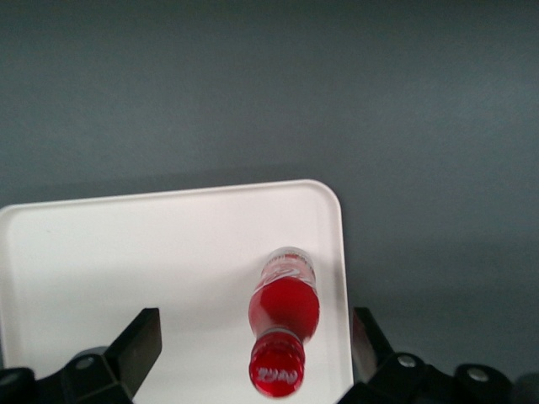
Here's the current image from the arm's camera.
Laterally, the coke bottle located at 284,323 lies away from the gripper tips by 16 millimeters to the right.
The fingertips would draw level with the coke bottle located at 284,323 after a forward move of 38 millimeters.
From the end effector fingertips to the tray located at 127,262 it is 243 millimeters.
To point right at the coke bottle located at 284,323, the image-frame shift for the gripper is down.
